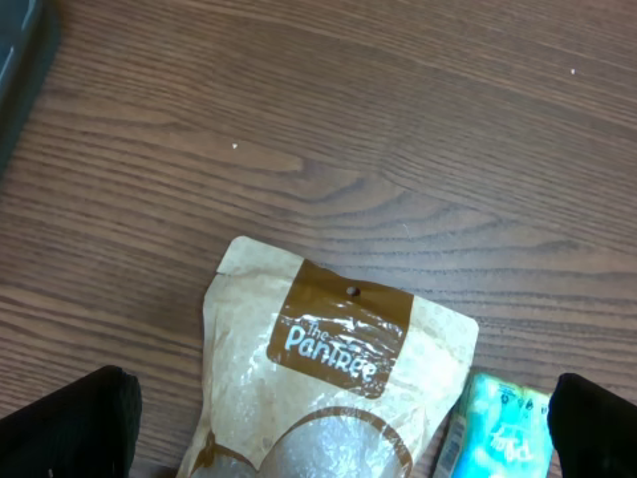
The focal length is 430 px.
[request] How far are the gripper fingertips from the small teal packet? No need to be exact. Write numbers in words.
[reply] One hundred seventy-six millimetres
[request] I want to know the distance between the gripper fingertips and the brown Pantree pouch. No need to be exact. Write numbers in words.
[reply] One hundred thirty-seven millimetres
